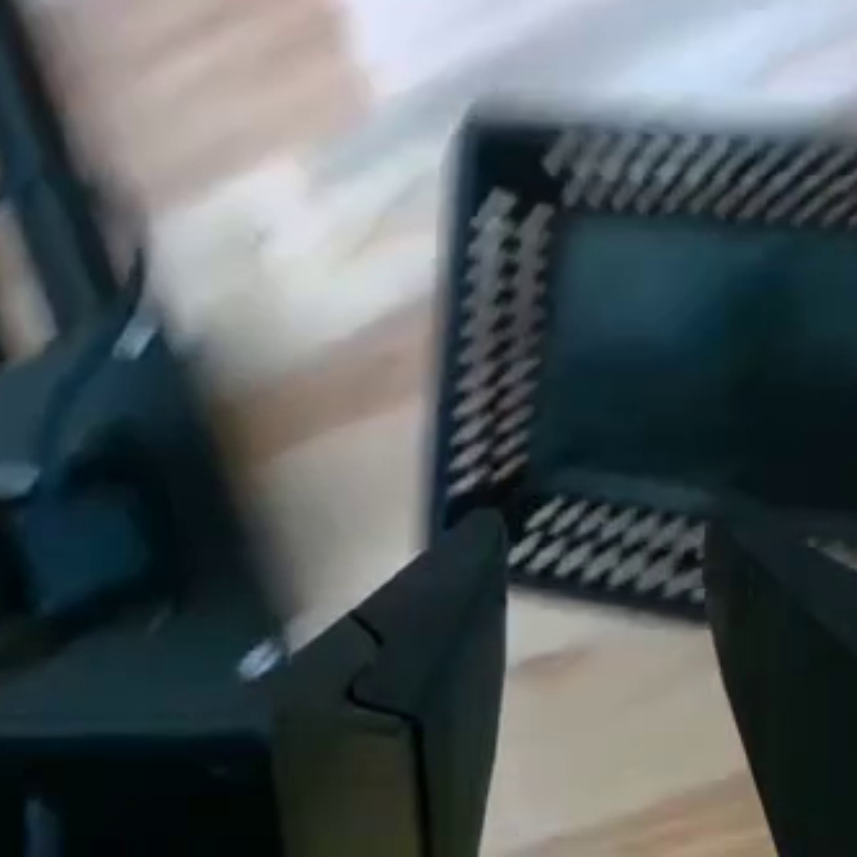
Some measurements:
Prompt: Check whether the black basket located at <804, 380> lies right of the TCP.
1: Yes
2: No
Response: 1

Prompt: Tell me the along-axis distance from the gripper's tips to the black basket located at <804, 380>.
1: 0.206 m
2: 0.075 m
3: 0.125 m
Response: 3

